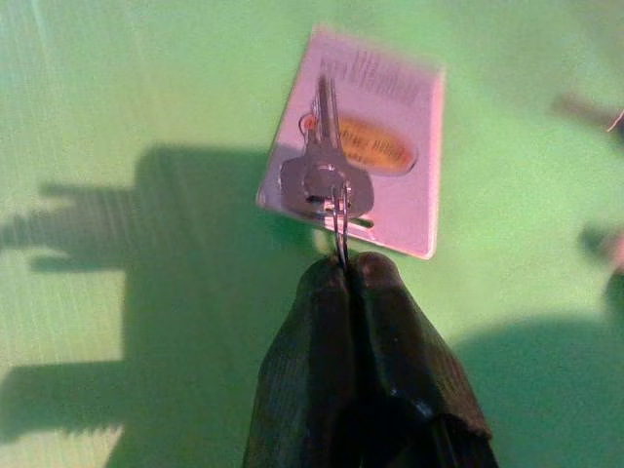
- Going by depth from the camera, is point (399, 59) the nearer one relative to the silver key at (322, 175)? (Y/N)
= N
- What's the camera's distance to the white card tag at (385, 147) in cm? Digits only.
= 12.5
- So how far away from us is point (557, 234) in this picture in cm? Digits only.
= 13.1
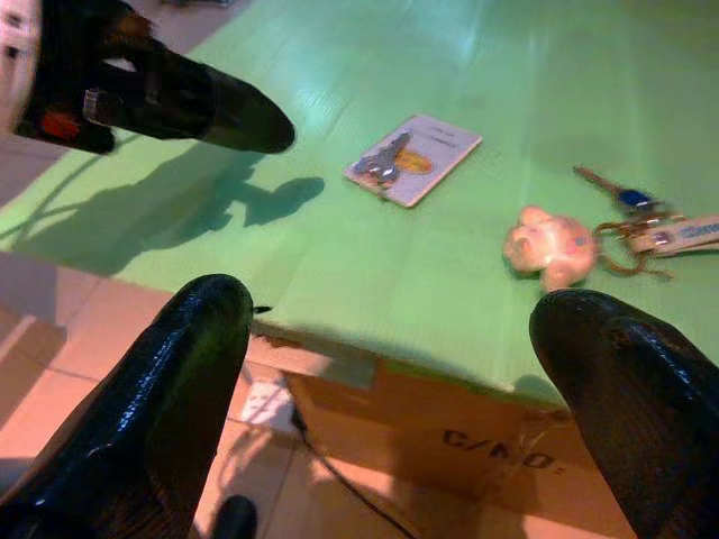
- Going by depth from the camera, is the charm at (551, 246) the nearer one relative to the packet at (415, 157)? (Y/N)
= Y
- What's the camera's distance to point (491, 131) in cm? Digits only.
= 28.3
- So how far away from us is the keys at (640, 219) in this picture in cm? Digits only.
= 22.4
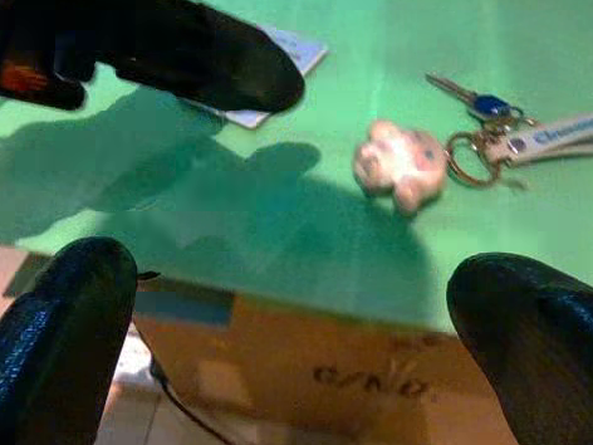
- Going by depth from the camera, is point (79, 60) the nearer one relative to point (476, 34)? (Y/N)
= Y
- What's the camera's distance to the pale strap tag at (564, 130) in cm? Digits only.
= 23.6
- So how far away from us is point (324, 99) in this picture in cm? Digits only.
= 25.8
